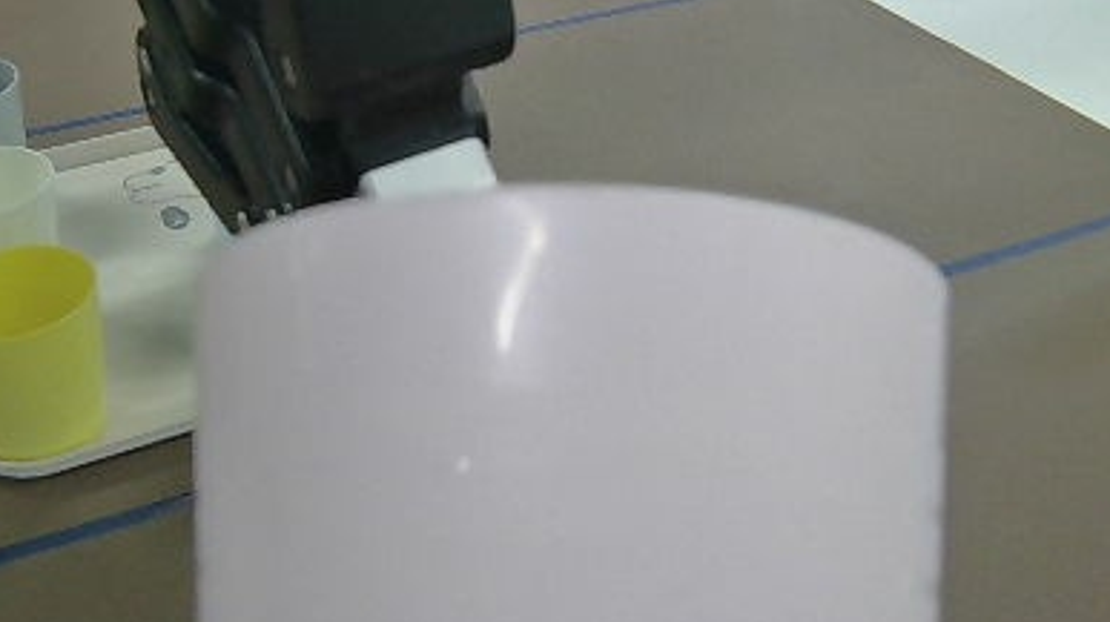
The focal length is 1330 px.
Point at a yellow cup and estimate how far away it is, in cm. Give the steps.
Position in the image: (12, 319)
Endpoints: (3, 251), (27, 456)
Size in pixels = √((27 − 3)² + (456 − 251)²) = 206 px
Actual size ≈ 9.6 cm
Depth = focal length × actual size ÷ size in pixels = 1330 × 9.6 ÷ 206 = 62.0 cm
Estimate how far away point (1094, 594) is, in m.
0.526
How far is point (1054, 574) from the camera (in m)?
0.536
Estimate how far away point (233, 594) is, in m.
0.152
